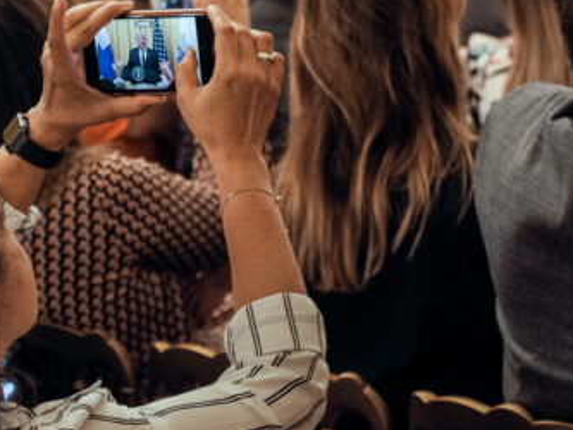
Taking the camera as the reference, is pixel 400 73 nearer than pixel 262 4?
Yes

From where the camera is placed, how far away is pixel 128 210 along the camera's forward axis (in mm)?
2153

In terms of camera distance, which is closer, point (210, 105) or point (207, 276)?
point (210, 105)

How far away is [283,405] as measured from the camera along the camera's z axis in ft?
4.42

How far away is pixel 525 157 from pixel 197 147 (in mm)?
1091

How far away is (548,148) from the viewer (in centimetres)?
177

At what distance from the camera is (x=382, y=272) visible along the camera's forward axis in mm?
2174

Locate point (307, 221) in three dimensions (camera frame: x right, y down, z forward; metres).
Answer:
(0.03, 0.01, 2.18)

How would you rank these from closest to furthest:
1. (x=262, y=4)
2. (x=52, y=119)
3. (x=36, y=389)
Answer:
1. (x=52, y=119)
2. (x=36, y=389)
3. (x=262, y=4)

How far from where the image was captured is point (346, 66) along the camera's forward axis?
220cm

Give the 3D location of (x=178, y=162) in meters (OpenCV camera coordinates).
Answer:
(-0.23, -0.11, 3.05)

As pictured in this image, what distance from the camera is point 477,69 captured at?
3.06m

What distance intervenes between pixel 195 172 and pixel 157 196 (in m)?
0.44

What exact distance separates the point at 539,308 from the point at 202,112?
0.58 metres

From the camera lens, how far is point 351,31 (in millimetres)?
2209

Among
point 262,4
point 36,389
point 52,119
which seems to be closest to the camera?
point 52,119

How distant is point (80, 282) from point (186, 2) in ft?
2.74

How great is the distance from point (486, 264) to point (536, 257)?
1.56ft

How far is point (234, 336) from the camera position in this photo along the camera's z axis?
1387 millimetres

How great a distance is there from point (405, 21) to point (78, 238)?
61 centimetres

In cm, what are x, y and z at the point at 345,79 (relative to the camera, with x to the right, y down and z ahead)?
(9, -21, 219)

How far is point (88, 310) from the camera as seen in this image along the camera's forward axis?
2172 mm

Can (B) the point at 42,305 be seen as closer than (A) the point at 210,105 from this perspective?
No
